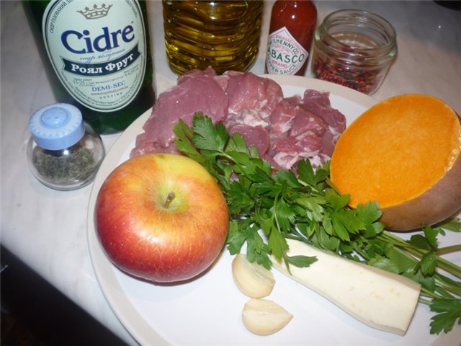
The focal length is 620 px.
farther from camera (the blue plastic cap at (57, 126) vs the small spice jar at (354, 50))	small spice jar
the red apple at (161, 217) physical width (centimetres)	8
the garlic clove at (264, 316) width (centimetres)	2
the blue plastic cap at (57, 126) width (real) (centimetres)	4
